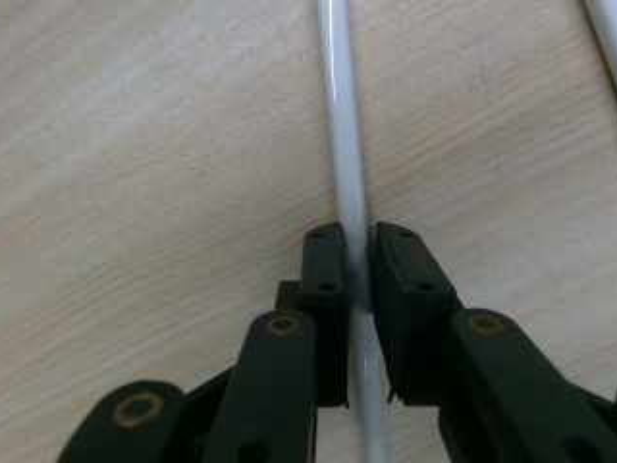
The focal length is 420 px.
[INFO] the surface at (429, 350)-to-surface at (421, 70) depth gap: 2.4 centimetres
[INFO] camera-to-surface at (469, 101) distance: 9.9 centimetres
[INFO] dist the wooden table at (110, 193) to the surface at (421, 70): 8.2 centimetres
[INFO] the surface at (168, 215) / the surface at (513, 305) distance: 9.4 centimetres
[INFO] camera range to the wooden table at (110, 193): 10.7 centimetres
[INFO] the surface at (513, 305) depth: 11.0 centimetres
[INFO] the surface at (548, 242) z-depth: 10.6 centimetres
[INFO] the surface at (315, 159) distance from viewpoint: 10.3 centimetres
